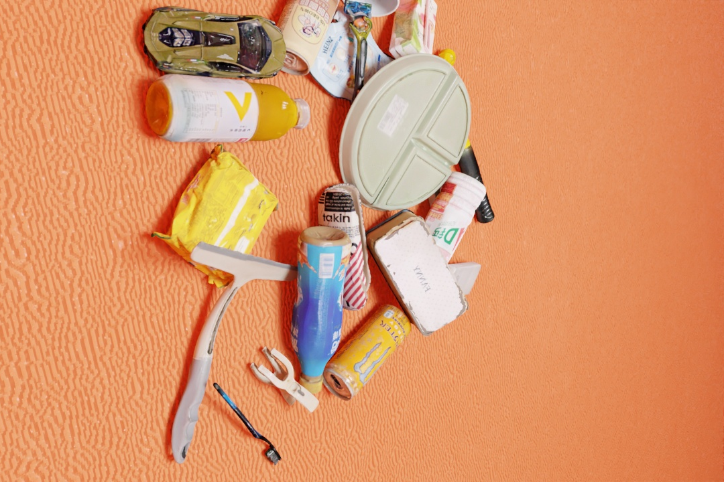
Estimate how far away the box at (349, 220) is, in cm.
81.7
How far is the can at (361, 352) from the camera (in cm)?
86.5
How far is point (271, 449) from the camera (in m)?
0.724
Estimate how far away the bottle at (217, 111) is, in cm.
67.5
